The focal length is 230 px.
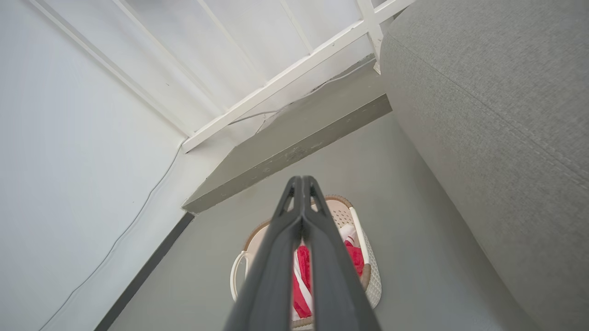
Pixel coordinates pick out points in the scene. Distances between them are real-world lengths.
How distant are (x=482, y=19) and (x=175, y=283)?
3.487ft

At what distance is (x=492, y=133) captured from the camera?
0.660 ft

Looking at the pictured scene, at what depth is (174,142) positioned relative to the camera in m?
0.94

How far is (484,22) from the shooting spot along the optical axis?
244 millimetres

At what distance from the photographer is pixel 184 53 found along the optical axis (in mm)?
921

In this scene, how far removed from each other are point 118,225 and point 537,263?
45.07 inches

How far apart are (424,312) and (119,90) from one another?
1.08 meters

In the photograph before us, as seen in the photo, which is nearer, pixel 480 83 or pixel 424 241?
pixel 480 83

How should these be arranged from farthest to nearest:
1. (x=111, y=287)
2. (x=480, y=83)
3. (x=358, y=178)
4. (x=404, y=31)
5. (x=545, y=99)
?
(x=111, y=287) > (x=358, y=178) > (x=404, y=31) > (x=480, y=83) > (x=545, y=99)

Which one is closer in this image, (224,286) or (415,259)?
(415,259)

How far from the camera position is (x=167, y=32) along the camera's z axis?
2.829 ft

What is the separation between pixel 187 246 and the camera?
92.2 centimetres

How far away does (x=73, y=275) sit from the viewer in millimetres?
802

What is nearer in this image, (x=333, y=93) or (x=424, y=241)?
(x=424, y=241)

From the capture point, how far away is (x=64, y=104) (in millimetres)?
706

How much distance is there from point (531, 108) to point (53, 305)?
137.1 cm

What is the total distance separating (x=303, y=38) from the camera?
0.72 m

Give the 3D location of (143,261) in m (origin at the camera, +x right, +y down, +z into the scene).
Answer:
(-0.656, 0.425, 0.952)

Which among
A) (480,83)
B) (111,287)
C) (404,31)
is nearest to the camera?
(480,83)

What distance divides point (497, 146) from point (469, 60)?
107 millimetres

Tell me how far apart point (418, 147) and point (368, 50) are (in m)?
0.69

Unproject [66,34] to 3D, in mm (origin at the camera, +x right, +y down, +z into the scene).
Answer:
(-707, -399, 655)

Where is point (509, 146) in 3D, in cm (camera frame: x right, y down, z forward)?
(18.1, -1.4, 18.6)
